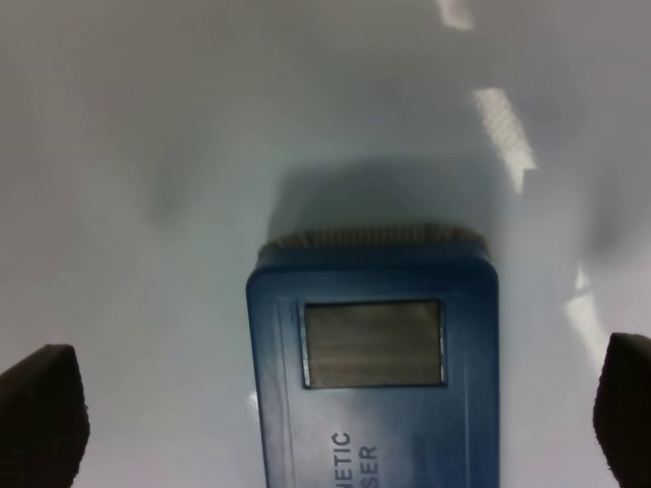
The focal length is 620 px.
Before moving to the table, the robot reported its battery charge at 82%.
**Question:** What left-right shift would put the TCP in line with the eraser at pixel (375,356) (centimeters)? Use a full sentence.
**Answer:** Taken left-right from the claw, the eraser at pixel (375,356) is located 0.9 cm to the right.

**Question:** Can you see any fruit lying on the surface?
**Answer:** No, there is no fruit in view.

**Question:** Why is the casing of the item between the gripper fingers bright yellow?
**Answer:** The casing isn't yellow; it is blue.

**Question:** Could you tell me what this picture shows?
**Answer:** A blue magnetic eraser with a rectangular window-like patch sits on a shiny pale grey surface, with dark gripper fingertips at the left and right edges.

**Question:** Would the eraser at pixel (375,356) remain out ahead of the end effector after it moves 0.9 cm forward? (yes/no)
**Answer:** Yes.

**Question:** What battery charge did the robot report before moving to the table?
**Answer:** 82%

